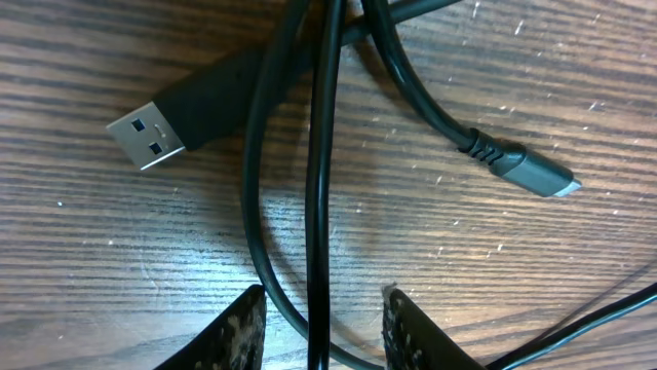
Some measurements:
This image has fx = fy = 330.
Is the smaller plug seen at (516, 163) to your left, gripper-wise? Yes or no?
No.
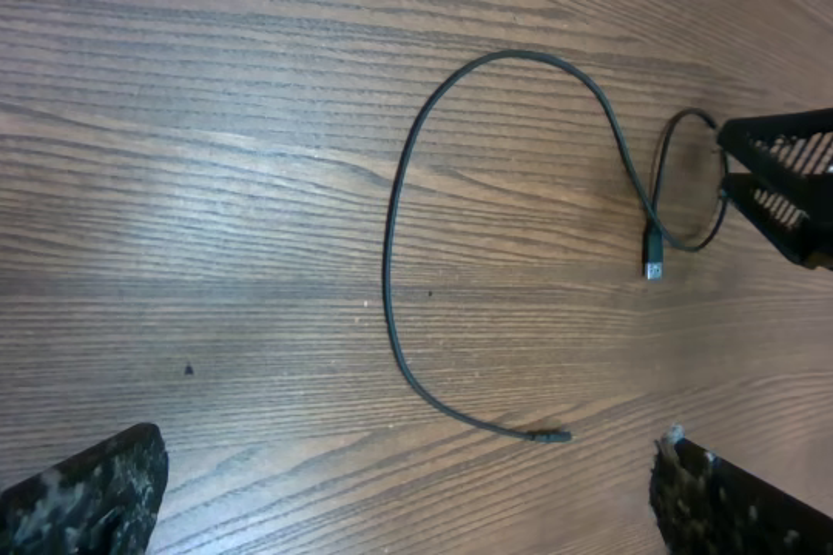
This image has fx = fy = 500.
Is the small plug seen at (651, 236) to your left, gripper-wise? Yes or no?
No.
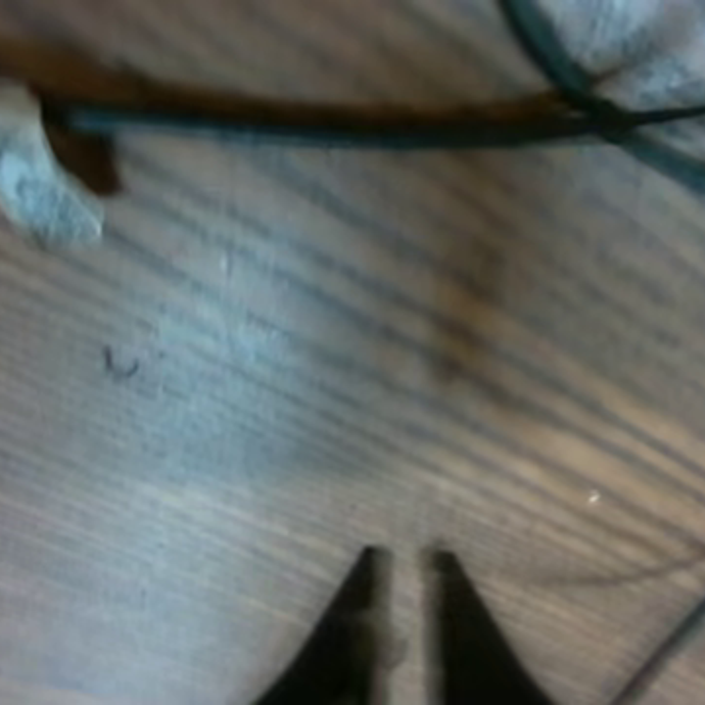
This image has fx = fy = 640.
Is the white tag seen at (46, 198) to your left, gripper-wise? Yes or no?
Yes.
